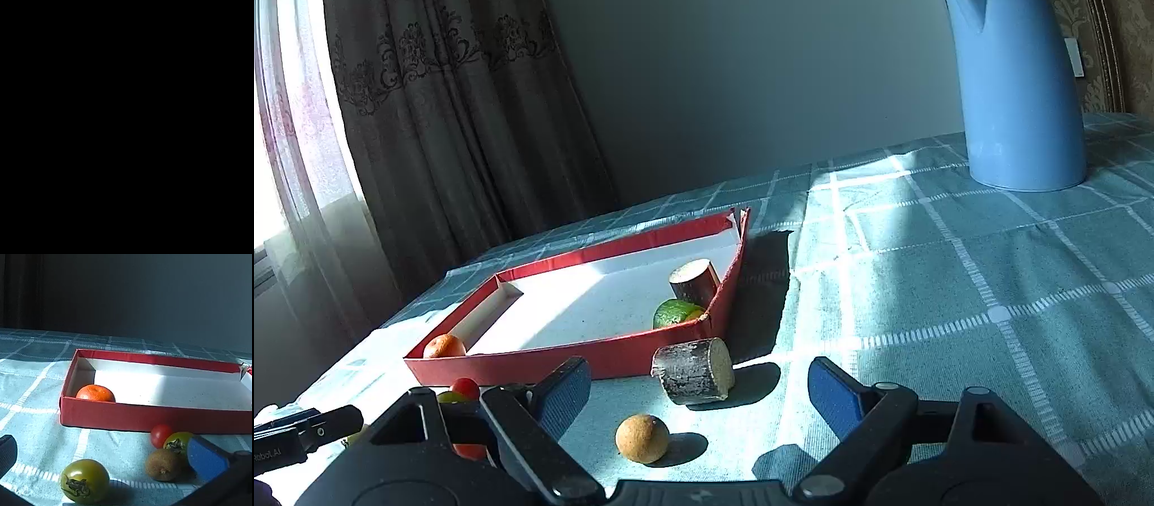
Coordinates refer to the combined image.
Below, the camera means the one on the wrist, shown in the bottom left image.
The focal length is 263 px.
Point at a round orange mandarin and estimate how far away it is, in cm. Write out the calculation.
Pixel: (95, 394)
Edges: (78, 391), (113, 394)
Size in the image = sqrt((113 - 78)^2 + (394 - 391)^2) = 35 px
Physical size ≈ 3.9 cm
Distance = focal length * physical size / size in the image = 263 * 3.9 / 35 = 29.3 cm
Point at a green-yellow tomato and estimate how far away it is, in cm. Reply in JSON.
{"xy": [84, 486], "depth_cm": 15.9}
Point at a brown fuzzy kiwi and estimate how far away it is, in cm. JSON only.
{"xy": [163, 464], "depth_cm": 19.6}
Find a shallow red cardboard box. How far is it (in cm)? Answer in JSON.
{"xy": [177, 419], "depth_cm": 26.8}
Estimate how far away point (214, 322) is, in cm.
117.8
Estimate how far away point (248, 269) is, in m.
1.039
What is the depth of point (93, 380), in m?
0.401
